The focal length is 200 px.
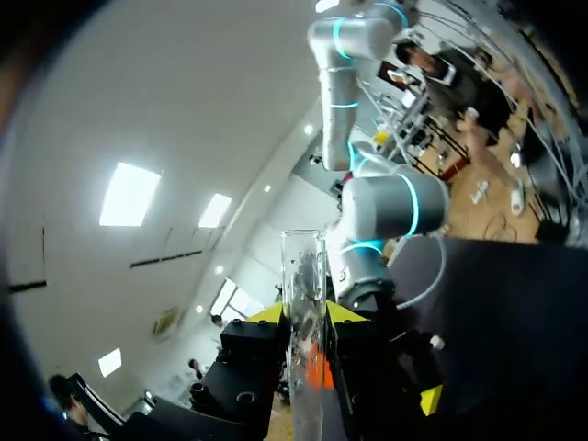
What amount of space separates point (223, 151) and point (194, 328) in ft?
16.84

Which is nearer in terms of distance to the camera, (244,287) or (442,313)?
(442,313)

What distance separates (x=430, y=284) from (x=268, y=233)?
16.634 feet

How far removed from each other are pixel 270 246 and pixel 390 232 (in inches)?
202.27

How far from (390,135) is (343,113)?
392.8 centimetres

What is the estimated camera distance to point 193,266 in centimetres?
331.4

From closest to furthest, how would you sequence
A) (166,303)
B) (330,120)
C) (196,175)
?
(330,120)
(196,175)
(166,303)

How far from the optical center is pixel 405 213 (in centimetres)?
24.8

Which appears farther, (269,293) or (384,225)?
(269,293)

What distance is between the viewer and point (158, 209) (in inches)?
70.72

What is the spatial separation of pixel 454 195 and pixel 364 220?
2.05m

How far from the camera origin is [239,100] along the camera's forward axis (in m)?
1.95

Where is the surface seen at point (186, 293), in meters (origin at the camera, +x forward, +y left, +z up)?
(3.498, 2.540, -1.363)

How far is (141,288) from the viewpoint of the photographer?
6.430 ft

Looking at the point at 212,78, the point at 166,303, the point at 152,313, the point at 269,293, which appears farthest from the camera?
the point at 269,293

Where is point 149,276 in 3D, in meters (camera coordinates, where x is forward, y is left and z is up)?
(2.079, 2.201, -0.652)

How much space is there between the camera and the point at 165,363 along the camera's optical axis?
9.538ft

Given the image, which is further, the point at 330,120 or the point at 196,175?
the point at 196,175

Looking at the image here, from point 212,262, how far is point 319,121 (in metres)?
4.54

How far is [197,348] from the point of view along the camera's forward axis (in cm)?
403.0

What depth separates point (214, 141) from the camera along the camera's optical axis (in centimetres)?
208.3

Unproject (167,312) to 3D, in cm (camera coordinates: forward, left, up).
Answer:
(298.7, 276.2, -167.4)

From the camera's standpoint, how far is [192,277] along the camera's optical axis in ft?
11.45
